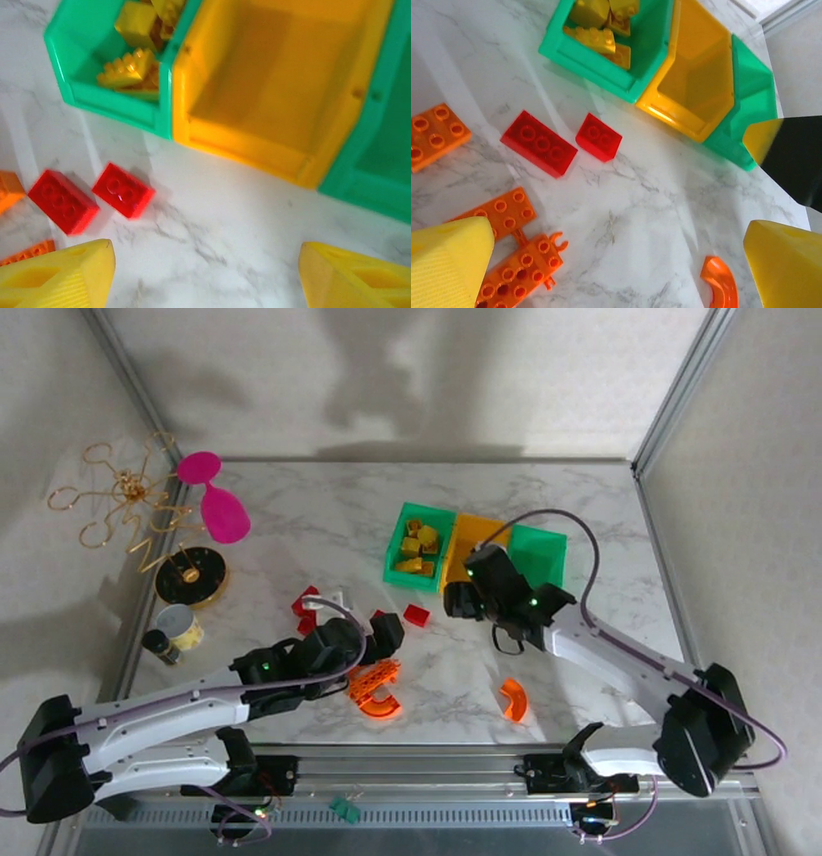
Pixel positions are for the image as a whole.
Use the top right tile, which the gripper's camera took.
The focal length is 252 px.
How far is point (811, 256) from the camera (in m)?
0.07
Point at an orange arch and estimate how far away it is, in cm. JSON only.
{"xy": [720, 288], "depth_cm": 32.1}
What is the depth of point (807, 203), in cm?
15.4
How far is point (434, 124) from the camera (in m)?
0.19
